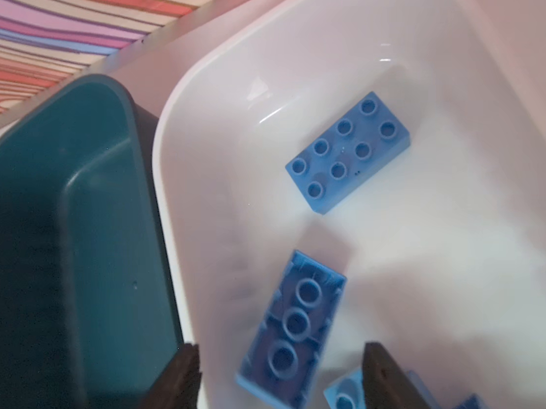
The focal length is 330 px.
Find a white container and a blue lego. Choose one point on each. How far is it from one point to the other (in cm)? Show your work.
White container: at (492, 290), depth ≈ 15.9 cm
Blue lego: at (368, 136), depth ≈ 17.7 cm
Offset across the image ≈ 9.0 cm
Depth offset = 17.7 - 15.9 = 1.8 cm
Straight-line distance = √(offset across the image² + depth offset²) = √(9.0² + 1.8²) = 9.2 cm
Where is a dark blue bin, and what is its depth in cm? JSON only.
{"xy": [74, 326], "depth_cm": 26.2}
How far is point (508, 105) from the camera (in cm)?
12.3
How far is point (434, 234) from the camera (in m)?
0.174
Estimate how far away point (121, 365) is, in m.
0.241
